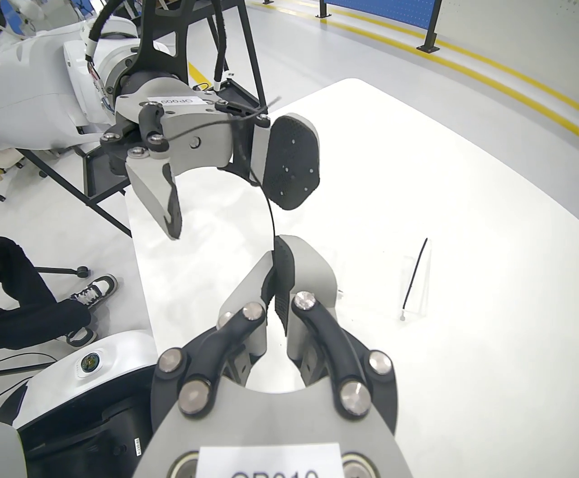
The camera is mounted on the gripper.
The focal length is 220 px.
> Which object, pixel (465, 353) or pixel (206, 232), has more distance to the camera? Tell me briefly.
Between pixel (465, 353) and pixel (206, 232), the greater distance from the camera belongs to pixel (206, 232).
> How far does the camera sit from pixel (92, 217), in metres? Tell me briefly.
In this image, the depth of pixel (92, 217) is roughly 1.117 meters.
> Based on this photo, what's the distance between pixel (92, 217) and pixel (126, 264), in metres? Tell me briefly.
The real-world distance between pixel (92, 217) and pixel (126, 264) is approximately 0.411 meters.
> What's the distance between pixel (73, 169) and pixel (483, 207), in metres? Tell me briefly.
Pixel (73, 169) and pixel (483, 207) sit about 2.088 meters from each other.
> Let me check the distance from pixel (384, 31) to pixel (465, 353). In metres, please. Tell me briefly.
The vector from pixel (384, 31) to pixel (465, 353) has a length of 2.164 meters.
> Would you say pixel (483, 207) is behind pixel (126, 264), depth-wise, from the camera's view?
no
